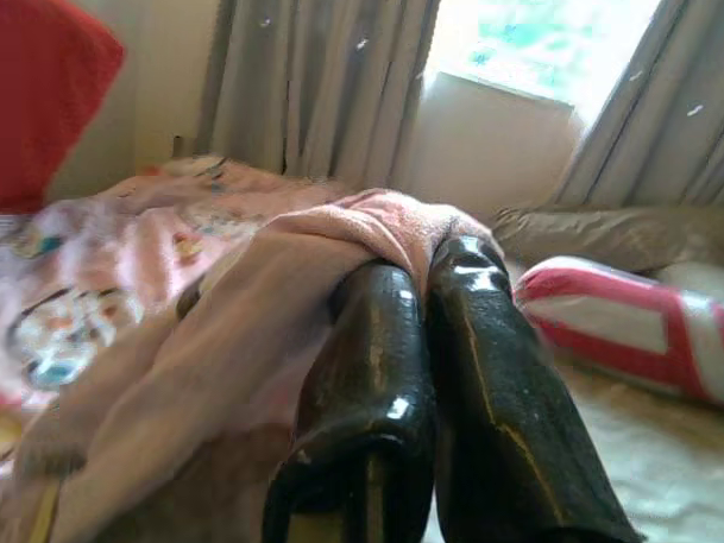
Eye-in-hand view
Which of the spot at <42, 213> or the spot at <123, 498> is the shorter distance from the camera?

the spot at <123, 498>

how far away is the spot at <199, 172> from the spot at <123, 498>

about 151.2 cm

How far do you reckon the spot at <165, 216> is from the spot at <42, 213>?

about 27.2 cm

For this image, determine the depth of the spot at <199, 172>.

about 149.9 cm

